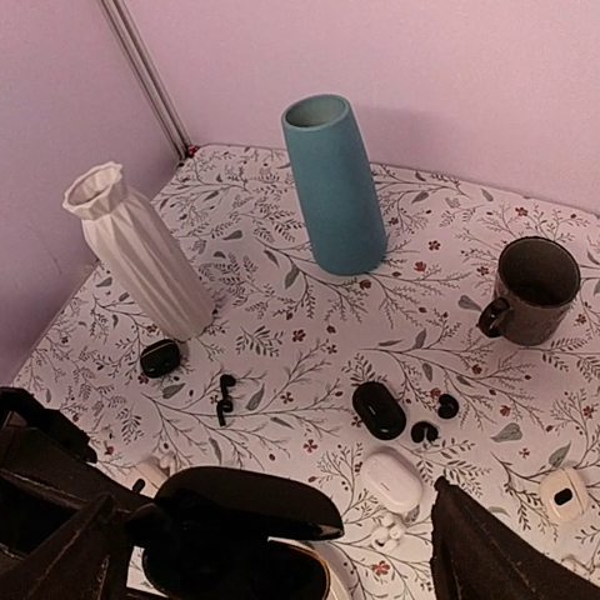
1. What forward distance along the tool axis separates the fingertips from the black mug at column 538, row 281 in centimetres? A rough figure will do.
32 centimetres
2. Report the distance the teal vase at column 333, row 174 lies ahead of the fingertips along the gripper's heading. Report lengths in centimetres. A rough figure will do.
36 centimetres
3. How far is the teal vase at column 333, row 174 laterally from where the fingertips are in centimetres? A rough figure will do.
right: 6 centimetres
4. Vertically, in the tool's frame, how far is it from the tool tip's line to the teal vase at column 333, row 174 in centimetres? A rough figure will do.
up: 2 centimetres
5. Please tell me the depth of the white ribbed vase at column 126, row 234 as seen from the camera. Report lengths in centimetres. A rough figure will do.
40 centimetres
6. What's the sideways correction so the jaws line up with the black mug at column 538, row 281 in centimetres? A rough figure will do.
right: 30 centimetres
7. Sideways adjustment for the white ribbed vase at column 126, row 234 in centimetres? A rough figure will do.
left: 14 centimetres
